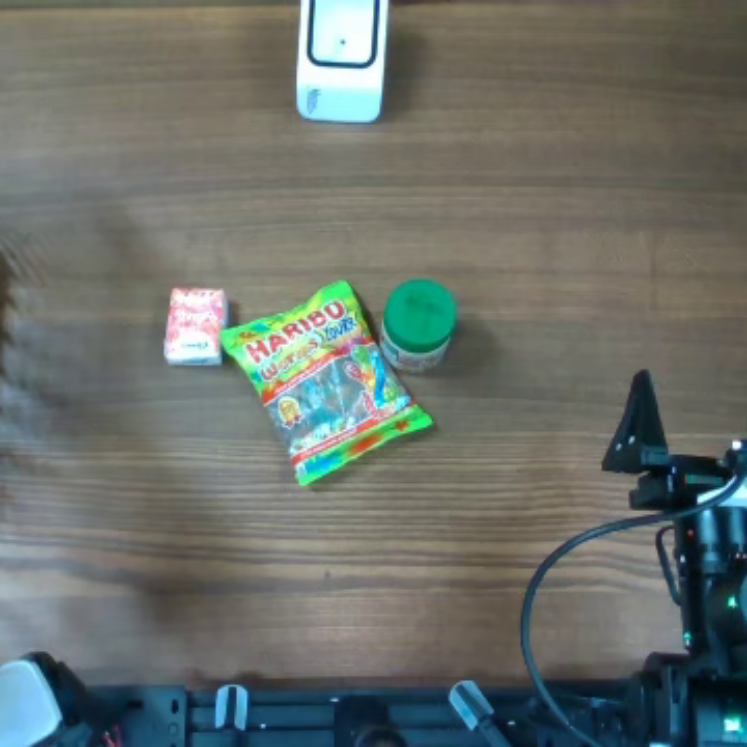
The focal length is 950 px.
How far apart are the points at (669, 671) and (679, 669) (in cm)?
2.1
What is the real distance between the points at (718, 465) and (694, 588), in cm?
8.9
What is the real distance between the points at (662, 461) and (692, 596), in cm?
9.7
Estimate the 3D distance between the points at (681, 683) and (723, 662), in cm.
3.8
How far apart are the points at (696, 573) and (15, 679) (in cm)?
48.6
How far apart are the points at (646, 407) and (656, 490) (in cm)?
6.2
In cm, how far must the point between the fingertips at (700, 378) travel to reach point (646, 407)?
7.0
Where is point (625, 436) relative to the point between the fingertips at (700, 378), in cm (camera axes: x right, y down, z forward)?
-6.1, 4.5, -0.8
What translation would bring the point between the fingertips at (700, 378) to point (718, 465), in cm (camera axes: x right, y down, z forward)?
-1.1, 6.2, -6.0
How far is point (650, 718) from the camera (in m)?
0.71
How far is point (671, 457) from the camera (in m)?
0.68
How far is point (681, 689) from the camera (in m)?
0.64
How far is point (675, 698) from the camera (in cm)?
64.3
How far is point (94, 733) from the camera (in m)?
0.74
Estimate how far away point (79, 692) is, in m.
0.72
